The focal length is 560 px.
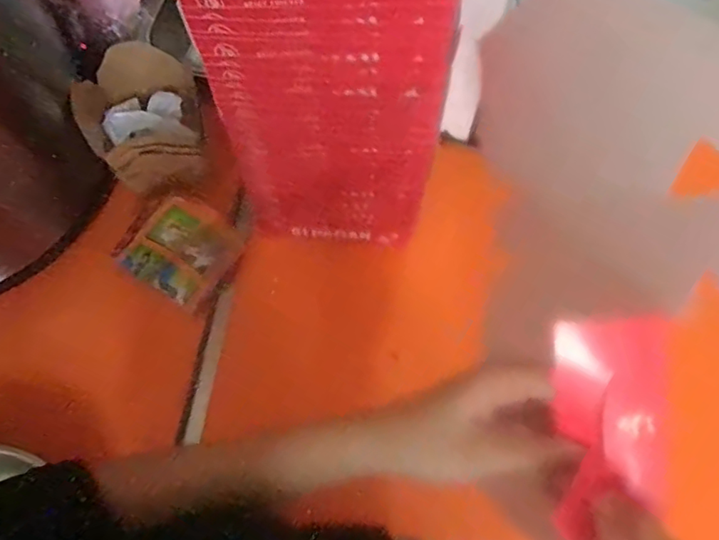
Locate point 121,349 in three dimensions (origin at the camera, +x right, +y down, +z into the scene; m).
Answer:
(-0.268, 0.089, 0.635)

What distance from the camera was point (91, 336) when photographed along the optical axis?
2.079 feet

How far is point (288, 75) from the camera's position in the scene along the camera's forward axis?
0.41 m

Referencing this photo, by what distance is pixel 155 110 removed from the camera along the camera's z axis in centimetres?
63.3

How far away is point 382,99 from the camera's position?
0.42m

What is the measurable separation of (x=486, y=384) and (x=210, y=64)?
0.29 m

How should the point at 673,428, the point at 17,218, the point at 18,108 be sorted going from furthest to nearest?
the point at 673,428 > the point at 17,218 > the point at 18,108

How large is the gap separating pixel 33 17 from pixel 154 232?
0.780 ft

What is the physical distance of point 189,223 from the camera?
2.101 feet

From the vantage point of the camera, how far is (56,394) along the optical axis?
0.63 metres

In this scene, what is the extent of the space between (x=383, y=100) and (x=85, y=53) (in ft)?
1.28

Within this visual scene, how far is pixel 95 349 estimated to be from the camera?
635mm

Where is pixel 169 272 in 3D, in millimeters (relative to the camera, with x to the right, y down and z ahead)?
(-216, 2, 642)

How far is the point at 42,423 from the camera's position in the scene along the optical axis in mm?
620

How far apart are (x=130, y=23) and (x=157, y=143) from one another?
17.3 cm

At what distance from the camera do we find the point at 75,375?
0.63 m

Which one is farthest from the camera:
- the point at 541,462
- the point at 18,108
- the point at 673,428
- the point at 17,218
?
the point at 673,428

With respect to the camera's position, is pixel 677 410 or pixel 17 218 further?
pixel 677 410

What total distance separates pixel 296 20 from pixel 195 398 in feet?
1.33

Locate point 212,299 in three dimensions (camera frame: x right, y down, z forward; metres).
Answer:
(-0.167, 0.034, 0.642)

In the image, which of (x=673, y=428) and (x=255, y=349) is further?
(x=673, y=428)

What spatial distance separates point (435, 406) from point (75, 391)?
0.49 m

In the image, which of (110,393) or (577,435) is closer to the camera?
(577,435)
